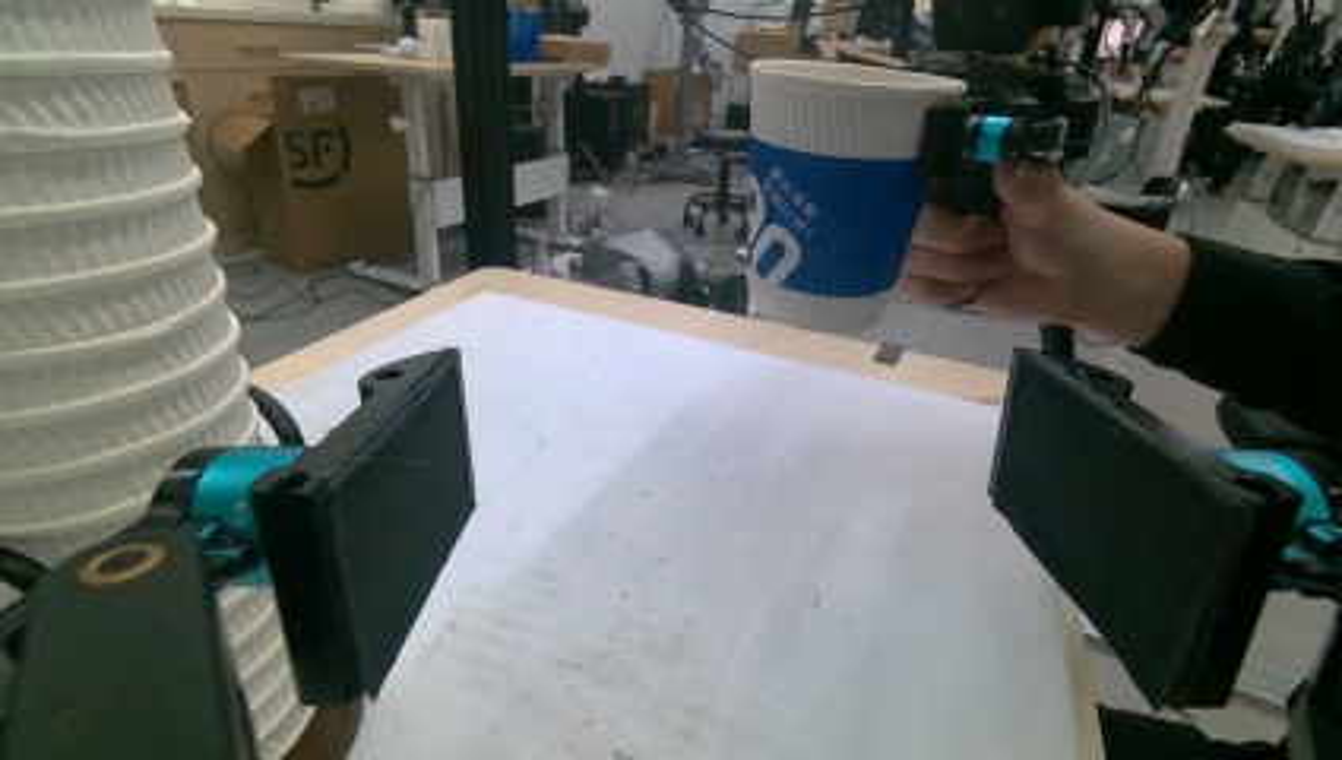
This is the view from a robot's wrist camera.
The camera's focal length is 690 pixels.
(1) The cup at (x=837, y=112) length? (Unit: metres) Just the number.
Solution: 0.10
